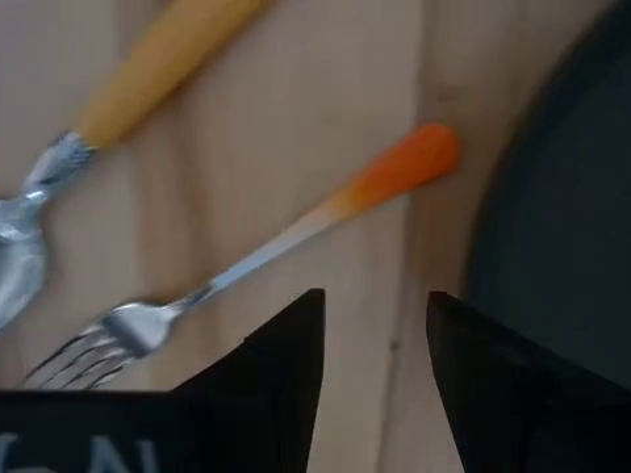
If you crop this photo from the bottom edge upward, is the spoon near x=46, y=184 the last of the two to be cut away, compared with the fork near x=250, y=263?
Yes
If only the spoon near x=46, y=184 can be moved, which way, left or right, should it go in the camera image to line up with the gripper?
Right
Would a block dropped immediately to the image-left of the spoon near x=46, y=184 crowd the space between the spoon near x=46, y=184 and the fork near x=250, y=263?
No
